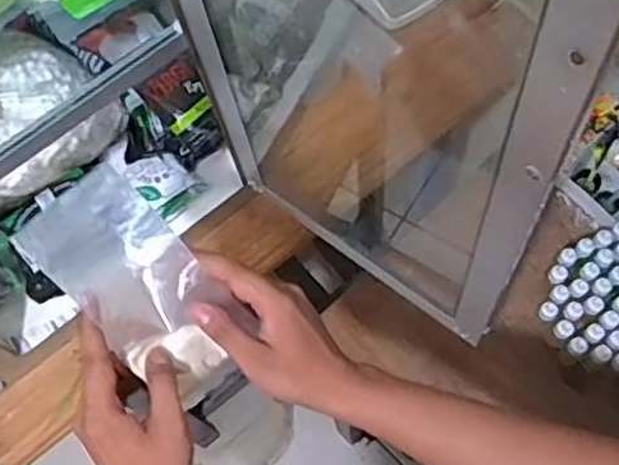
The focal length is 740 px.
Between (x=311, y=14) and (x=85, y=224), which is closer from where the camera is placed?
(x=85, y=224)

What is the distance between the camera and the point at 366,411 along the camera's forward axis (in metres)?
0.526

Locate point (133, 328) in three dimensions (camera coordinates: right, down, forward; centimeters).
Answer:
(-12.5, 6.9, 52.4)

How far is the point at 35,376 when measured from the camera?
2.519 ft

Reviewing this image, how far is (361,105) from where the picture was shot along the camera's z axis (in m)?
0.832

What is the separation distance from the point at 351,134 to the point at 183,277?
0.357 m

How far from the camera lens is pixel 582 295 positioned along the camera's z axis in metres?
0.792

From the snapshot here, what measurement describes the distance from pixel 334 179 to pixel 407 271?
14.1 cm

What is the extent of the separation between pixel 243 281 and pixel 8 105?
326 millimetres

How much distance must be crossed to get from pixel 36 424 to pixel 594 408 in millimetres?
588

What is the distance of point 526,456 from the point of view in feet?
1.607

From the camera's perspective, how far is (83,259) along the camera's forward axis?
0.511m

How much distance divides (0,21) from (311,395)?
1.297ft

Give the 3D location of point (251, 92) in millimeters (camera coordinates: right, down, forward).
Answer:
(-62, -149, 799)

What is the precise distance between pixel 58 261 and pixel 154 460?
150 mm

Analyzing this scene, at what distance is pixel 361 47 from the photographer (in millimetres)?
811

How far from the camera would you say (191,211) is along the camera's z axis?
2.440ft

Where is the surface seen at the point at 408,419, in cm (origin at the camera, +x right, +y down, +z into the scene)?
(7.1, 13.5, 51.8)

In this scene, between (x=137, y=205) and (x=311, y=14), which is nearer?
(x=137, y=205)

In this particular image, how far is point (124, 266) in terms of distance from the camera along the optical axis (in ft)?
1.754
